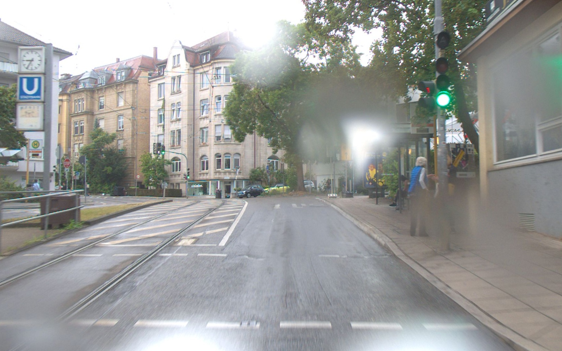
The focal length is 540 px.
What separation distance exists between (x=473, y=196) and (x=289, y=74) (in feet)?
105

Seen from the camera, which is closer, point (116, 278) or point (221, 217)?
point (116, 278)

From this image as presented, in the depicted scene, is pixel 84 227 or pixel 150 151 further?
pixel 150 151

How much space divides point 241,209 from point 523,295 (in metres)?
15.0

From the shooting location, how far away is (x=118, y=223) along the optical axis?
1589 cm

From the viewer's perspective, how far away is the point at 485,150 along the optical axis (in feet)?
44.1

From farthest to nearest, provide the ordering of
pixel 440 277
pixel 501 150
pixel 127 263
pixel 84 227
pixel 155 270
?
pixel 84 227
pixel 501 150
pixel 127 263
pixel 155 270
pixel 440 277

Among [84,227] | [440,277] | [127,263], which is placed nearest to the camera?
[440,277]

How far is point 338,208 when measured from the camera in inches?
803

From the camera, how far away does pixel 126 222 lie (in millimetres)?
15947

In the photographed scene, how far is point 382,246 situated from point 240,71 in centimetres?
4077

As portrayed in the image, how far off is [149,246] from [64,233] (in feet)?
11.6

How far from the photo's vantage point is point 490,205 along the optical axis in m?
13.3

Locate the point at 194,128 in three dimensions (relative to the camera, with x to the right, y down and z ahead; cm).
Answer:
(-1213, -625, 7585)

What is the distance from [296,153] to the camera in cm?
4870

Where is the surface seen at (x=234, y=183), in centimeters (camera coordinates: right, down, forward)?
(-617, 94, 7142)

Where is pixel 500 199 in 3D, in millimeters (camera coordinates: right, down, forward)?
(5158, 533, 12697)

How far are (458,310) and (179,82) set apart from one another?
74412mm

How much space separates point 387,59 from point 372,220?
4.99 meters

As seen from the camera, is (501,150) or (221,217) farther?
(221,217)

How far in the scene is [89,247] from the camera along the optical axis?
1112 centimetres

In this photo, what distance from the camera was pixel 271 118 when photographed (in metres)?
50.8

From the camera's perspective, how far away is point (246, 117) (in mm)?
58543
